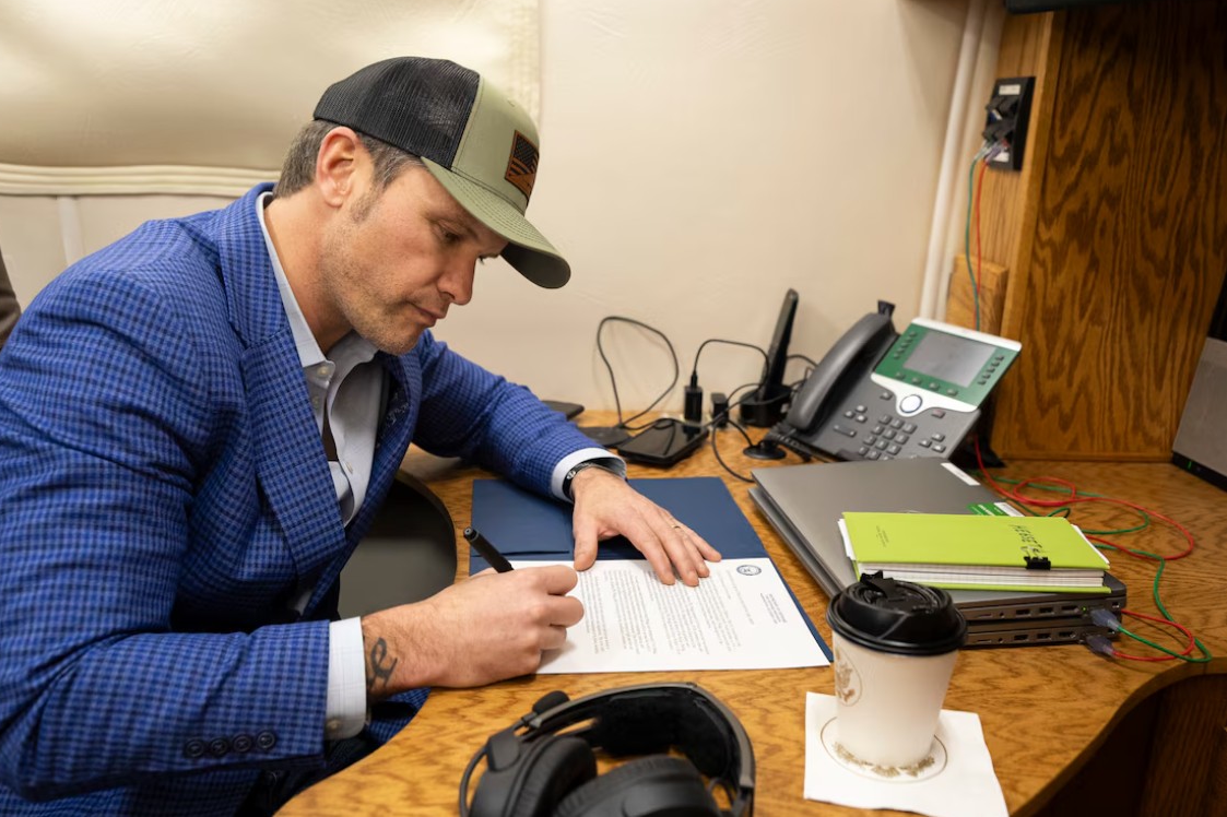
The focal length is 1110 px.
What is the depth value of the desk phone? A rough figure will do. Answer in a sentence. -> The desk phone appears at a camera distance of 123 cm.
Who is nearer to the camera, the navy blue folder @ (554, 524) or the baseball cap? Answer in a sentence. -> Out of the navy blue folder @ (554, 524) and the baseball cap, closest to the camera is the baseball cap.
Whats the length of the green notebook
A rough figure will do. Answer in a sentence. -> The real-world length of the green notebook comes to approximately 21 cm.
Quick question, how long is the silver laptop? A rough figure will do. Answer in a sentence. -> The longest visible dimension of the silver laptop is 35 cm.
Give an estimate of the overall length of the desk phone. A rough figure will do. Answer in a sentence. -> Taking its longest dimension, the desk phone measures about 29 cm.
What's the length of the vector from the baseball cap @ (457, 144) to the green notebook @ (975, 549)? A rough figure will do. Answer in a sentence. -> Measured in 3D, the distance from the baseball cap @ (457, 144) to the green notebook @ (975, 549) is 52 cm.
